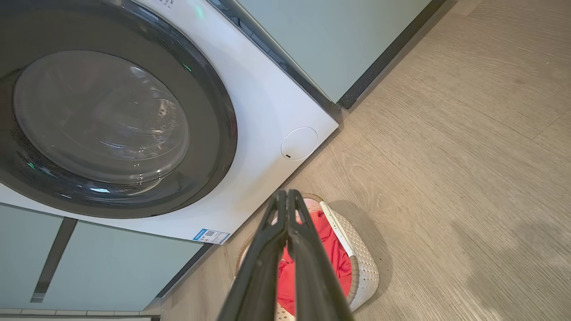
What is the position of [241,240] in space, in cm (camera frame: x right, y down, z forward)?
(-15.1, 29.3, 78.8)

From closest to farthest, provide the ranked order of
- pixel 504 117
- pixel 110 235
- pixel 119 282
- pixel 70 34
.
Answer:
pixel 70 34, pixel 504 117, pixel 110 235, pixel 119 282

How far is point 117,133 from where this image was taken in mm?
474

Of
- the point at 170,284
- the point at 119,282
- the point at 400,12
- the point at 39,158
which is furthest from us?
the point at 170,284

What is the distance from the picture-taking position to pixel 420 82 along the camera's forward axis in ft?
1.766

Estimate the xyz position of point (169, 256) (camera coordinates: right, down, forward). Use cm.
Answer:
(-40.2, 34.3, 77.1)

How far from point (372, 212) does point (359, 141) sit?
0.643 ft

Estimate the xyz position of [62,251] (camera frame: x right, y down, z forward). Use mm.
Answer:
(-629, 262, 597)

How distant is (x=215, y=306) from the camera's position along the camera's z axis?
2.493 ft

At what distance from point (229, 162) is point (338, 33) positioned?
1.261 feet

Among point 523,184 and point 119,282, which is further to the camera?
point 119,282

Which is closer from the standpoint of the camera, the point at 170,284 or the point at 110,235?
the point at 110,235

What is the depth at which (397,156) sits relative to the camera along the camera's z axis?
1.660 feet

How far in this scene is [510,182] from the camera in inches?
13.62

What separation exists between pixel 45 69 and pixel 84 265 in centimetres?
62.3

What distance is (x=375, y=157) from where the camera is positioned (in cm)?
54.5

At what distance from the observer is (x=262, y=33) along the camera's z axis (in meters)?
0.434

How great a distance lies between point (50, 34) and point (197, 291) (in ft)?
2.990

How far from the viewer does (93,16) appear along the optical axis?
0.300m

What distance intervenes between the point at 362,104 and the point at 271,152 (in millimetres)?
300

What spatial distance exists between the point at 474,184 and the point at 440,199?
6.2 cm

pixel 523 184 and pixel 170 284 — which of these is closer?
pixel 523 184

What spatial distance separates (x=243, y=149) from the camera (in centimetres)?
56.7
